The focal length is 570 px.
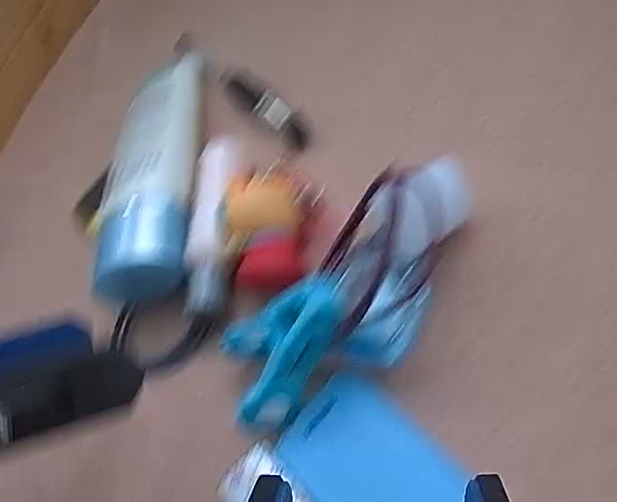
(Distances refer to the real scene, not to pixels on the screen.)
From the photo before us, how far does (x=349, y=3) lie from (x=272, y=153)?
93mm

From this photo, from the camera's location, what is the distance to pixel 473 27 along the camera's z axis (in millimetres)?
213

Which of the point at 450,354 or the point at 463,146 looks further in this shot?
the point at 463,146

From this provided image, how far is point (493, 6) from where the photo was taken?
8.41 inches

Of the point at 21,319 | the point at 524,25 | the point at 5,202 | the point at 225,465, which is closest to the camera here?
the point at 225,465

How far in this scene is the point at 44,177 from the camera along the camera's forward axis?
0.344 meters

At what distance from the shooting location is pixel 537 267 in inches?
6.06

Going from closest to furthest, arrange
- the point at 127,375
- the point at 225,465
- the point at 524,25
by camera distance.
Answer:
the point at 127,375
the point at 225,465
the point at 524,25

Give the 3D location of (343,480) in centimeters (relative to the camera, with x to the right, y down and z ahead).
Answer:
(0.9, 6.3, 14.9)

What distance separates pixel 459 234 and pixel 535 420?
0.206ft

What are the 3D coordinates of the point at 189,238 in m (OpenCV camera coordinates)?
(-0.044, -0.005, 0.208)

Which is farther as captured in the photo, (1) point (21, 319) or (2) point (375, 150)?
(1) point (21, 319)

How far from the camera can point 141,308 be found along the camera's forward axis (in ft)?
0.761

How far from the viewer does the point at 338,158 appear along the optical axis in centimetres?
21.3

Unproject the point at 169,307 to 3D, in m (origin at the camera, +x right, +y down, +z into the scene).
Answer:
(-0.056, 0.021, 0.223)

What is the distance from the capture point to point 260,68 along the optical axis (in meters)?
0.270

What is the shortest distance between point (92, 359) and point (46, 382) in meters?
0.014

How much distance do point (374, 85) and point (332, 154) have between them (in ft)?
0.117

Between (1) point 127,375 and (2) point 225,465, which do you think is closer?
(1) point 127,375

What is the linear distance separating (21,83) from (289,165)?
1.089 ft

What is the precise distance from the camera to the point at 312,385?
173mm

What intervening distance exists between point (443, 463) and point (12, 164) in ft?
1.265

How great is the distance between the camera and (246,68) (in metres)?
0.277
